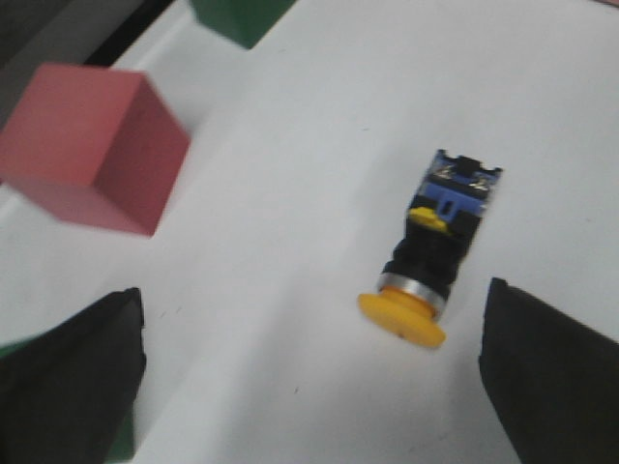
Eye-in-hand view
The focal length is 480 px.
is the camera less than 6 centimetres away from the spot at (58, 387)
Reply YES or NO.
NO
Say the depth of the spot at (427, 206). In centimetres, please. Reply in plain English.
The spot at (427, 206) appears at a camera distance of 18.7 centimetres.
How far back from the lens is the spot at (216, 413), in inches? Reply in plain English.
In this image, the depth of the spot at (216, 413) is roughly 8.2 inches.
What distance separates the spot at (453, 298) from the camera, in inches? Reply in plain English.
From the viewpoint of this photo, the spot at (453, 298) is 8.4 inches away.
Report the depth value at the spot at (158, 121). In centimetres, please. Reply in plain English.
In this image, the depth of the spot at (158, 121) is roughly 23.2 centimetres.
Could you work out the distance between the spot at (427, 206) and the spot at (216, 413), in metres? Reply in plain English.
The actual distance between the spot at (427, 206) and the spot at (216, 413) is close to 0.126 metres.
